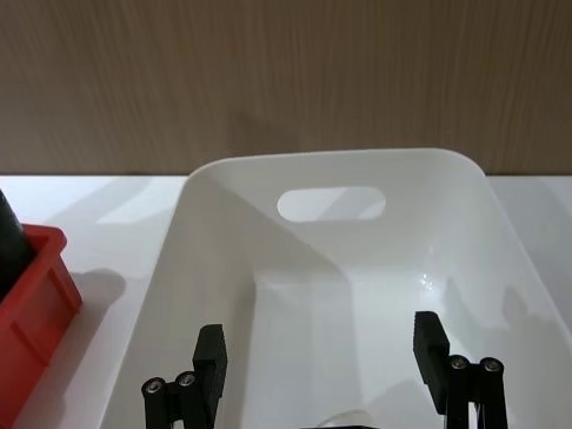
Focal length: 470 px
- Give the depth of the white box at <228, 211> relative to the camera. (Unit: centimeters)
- approx. 33.4 cm
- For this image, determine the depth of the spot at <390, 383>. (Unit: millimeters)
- approx. 307 mm
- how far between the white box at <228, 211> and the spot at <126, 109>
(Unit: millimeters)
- approx. 207 mm
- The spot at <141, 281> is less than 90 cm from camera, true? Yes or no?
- yes
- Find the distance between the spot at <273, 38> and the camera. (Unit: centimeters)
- approx. 39.8 cm
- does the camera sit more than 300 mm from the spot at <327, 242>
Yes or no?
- yes
